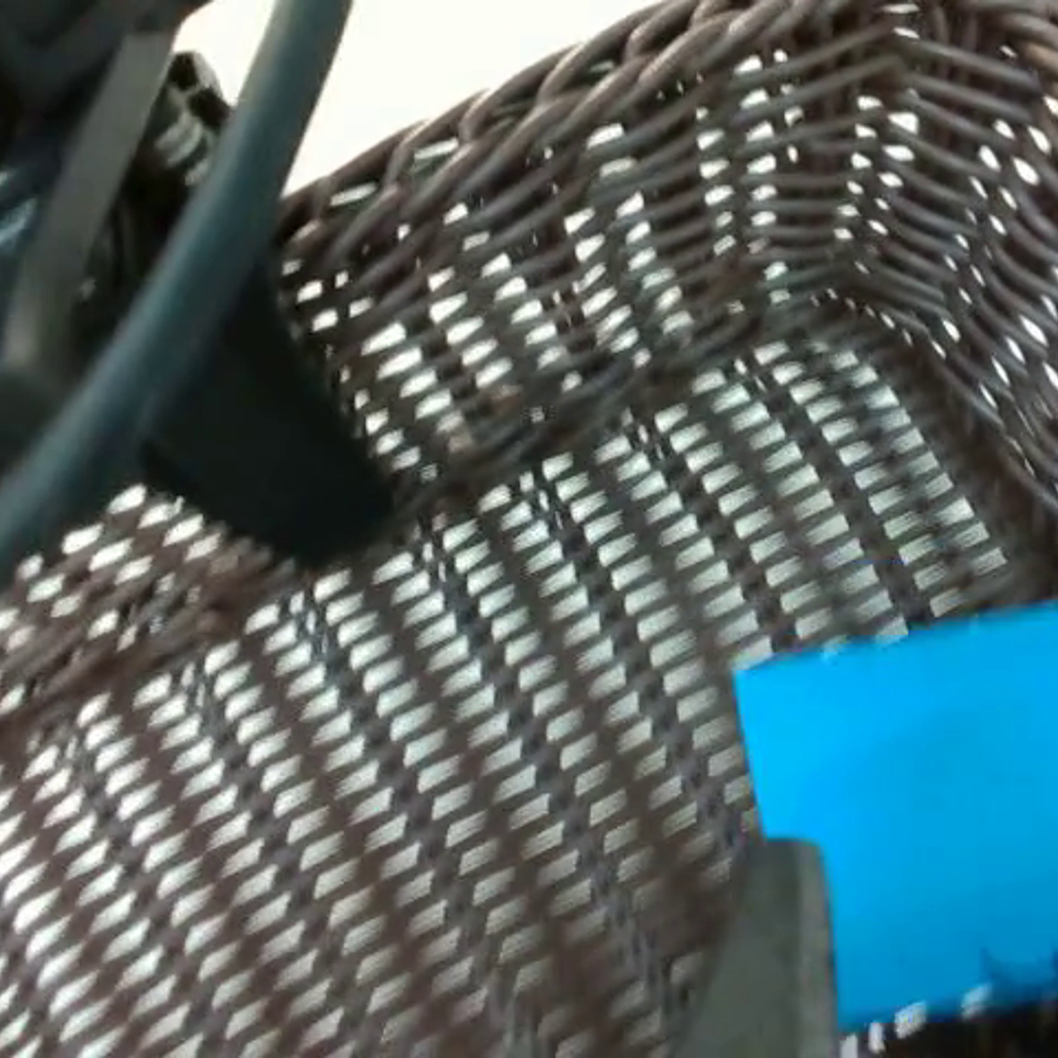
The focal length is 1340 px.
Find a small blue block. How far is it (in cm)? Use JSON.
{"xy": [953, 761], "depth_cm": 17.4}
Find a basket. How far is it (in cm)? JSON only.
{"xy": [781, 325], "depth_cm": 29.0}
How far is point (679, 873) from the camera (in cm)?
26.0
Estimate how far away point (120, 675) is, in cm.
28.2
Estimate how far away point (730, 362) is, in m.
0.292
